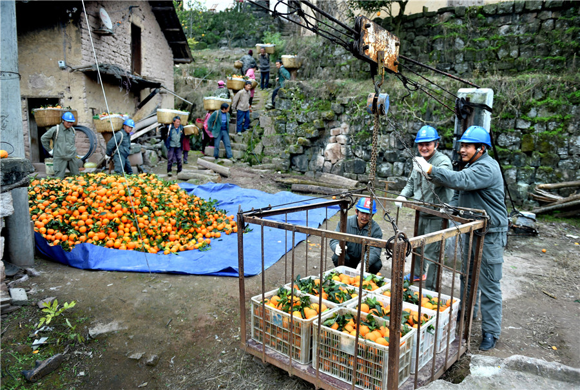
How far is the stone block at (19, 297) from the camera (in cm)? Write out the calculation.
Edge pixels: (10, 296), (27, 296)
Actual size ≈ 18.6 cm
Apparent size = 27 - 10 = 17 px
Focal length ≈ 380 px
Distance = focal length · actual size / apparent size = 380 · 18.6 / 17 = 415.8 cm
